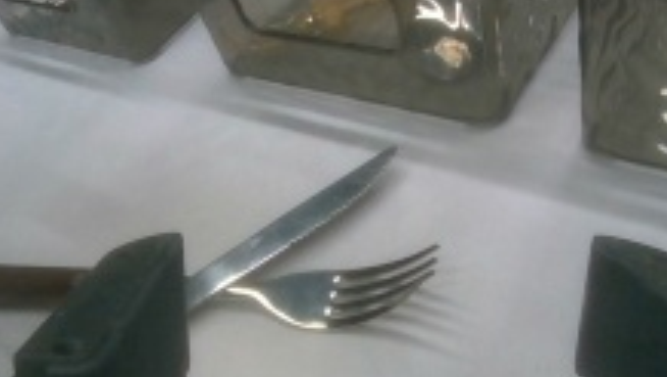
| pixel (163, 108) camera range | 33.9 cm |
| pixel (543, 332) camera range | 20.0 cm |
| pixel (592, 179) camera range | 23.5 cm |
| pixel (579, 118) camera range | 25.7 cm |
| pixel (423, 56) camera range | 25.5 cm |
| pixel (191, 314) camera range | 24.2 cm |
| depth of pixel (533, 194) | 23.7 cm |
| range pixel (543, 332) to pixel (191, 314) | 12.3 cm |
